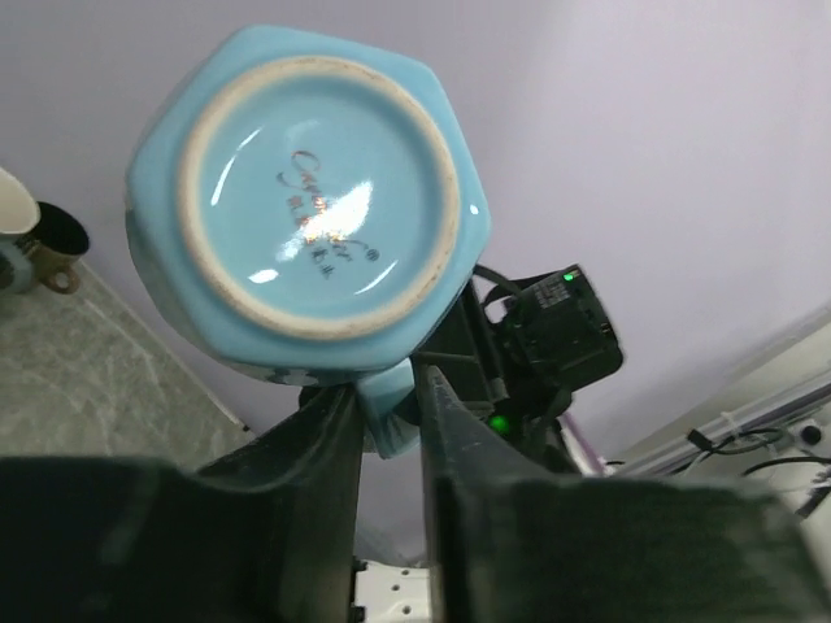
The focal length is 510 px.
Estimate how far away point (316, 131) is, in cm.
10.0
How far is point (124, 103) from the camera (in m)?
0.596
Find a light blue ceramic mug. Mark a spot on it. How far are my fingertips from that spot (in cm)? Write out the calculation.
Where the fingertips would meet: at (393, 375), depth ≈ 14.9 cm
Light blue ceramic mug: at (309, 221), depth ≈ 9.9 cm
Ahead = object depth − fingertip depth = 9.9 − 14.9 = -5.0 cm
Right of the fingertips ≈ -1.4 cm
Down from the fingertips ≈ -3.6 cm
Total distance = √(ahead² + right² + down²) = √((-5.0)² + (-1.4)² + (-3.6)²) = 6.3 cm
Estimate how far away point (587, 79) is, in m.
0.585
